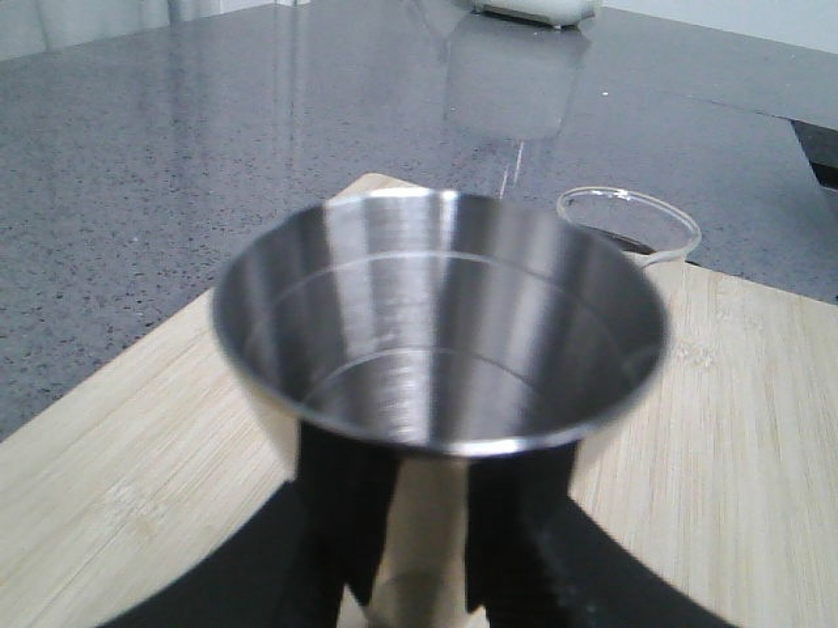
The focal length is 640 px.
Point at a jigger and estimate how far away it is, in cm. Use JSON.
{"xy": [426, 343], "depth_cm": 12.8}
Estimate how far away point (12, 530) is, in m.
0.16
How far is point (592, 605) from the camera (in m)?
0.06
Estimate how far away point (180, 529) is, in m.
0.17
